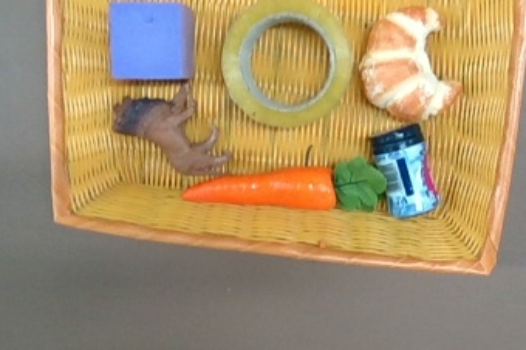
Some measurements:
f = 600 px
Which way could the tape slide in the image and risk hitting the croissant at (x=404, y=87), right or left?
right
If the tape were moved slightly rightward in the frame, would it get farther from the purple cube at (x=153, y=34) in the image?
yes
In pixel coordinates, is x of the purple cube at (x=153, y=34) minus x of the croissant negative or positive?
negative
